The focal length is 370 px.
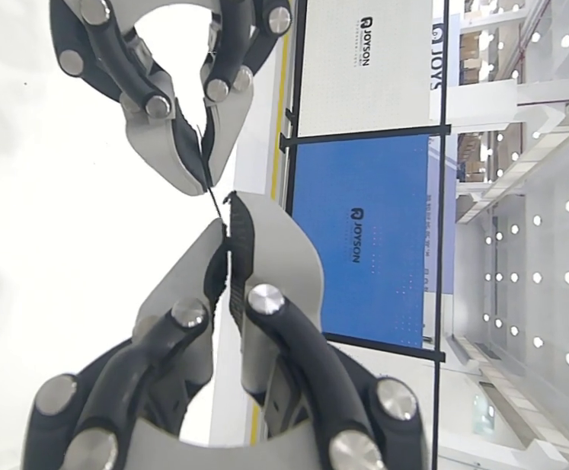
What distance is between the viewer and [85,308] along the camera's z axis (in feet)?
1.049

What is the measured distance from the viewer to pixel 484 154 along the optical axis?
6.939m

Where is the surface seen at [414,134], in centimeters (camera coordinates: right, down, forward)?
(84.2, -66.9, 241.3)

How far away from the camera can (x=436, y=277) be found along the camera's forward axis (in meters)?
2.254

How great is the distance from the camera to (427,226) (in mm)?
2312

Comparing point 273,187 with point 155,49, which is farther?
point 273,187

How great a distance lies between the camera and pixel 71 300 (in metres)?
0.303

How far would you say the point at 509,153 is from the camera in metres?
6.805

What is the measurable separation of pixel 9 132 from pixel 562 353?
295.98 inches

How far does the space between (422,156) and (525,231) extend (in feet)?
18.287

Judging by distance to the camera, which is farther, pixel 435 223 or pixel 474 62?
pixel 474 62

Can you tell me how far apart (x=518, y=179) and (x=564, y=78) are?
167.9 cm

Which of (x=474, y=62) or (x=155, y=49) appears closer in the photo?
(x=155, y=49)

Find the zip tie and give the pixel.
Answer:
(216, 203)

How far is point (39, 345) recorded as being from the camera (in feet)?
0.898

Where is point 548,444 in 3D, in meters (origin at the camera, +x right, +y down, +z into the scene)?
(3.378, 2.719, 5.129)

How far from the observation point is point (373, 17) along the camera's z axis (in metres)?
2.601

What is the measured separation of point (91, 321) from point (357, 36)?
2.879 metres
